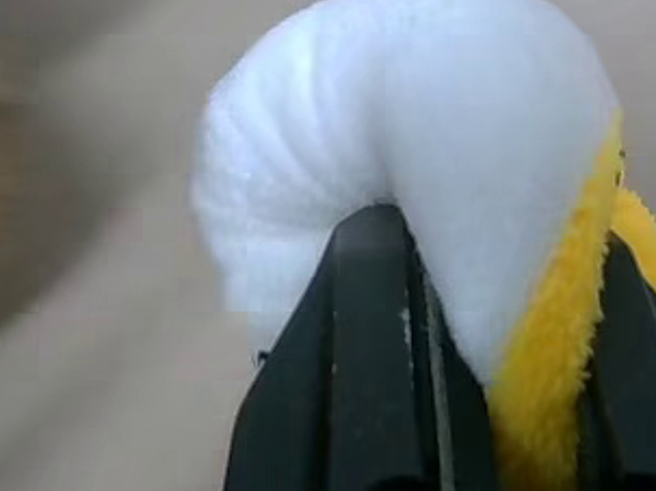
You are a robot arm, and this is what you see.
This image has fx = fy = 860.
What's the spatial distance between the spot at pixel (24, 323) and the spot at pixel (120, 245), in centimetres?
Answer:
2.1 centimetres.
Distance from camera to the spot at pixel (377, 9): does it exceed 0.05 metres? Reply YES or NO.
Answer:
YES.
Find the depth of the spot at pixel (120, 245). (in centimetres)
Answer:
16.0 centimetres.
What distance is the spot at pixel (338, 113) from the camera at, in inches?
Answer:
3.6 inches.
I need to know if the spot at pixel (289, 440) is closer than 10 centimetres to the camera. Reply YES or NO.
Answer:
YES.
